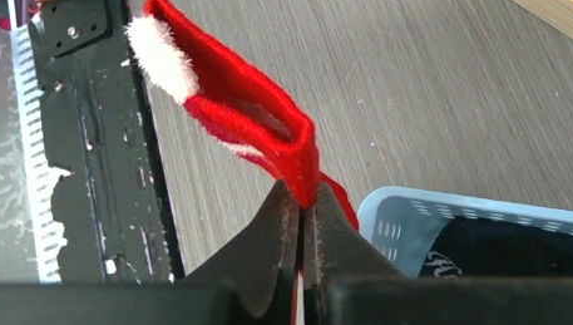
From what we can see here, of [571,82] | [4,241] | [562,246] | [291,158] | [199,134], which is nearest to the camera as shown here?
[291,158]

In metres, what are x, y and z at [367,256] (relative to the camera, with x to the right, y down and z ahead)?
(0.014, 0.016, 0.091)

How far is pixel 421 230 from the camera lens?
0.360m

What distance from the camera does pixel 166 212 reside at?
0.455 metres

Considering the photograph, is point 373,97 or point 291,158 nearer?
point 291,158

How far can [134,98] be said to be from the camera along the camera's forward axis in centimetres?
48.1

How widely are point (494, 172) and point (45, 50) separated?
42.3cm

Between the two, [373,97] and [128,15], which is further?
[128,15]

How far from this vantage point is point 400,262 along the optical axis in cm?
36.0

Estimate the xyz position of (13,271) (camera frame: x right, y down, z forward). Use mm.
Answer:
(-240, 95, 494)

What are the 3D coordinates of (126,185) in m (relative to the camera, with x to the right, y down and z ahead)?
(-0.136, 0.019, 0.469)

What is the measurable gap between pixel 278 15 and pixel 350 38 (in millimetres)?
67

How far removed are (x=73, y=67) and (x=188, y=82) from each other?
0.429 metres

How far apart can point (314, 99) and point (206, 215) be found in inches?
4.93

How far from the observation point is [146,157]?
18.35 inches

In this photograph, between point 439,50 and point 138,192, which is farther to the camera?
point 138,192

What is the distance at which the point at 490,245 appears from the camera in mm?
322

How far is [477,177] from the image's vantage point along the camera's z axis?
36.9 centimetres

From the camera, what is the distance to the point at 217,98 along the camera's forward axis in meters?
0.131

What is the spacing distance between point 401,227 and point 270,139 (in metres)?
0.247

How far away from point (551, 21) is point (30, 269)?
46.5 cm

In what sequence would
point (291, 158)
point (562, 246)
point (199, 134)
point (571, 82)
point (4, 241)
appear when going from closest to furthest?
point (291, 158)
point (562, 246)
point (571, 82)
point (199, 134)
point (4, 241)

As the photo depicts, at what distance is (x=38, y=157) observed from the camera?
0.506 m
